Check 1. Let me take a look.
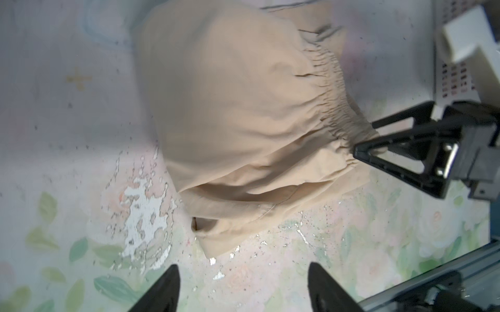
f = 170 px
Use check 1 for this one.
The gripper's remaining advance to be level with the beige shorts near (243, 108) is 5.1 in.
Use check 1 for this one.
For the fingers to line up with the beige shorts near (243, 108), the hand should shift 0.1 in to the right.
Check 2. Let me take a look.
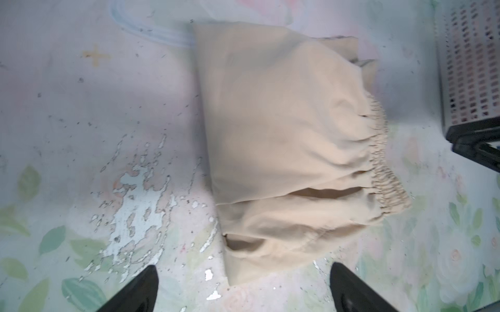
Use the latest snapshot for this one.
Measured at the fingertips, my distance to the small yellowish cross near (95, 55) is 9.5 in.
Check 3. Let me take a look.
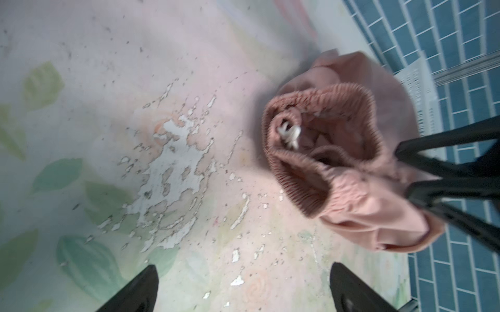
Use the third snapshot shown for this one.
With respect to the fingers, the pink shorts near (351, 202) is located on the right.
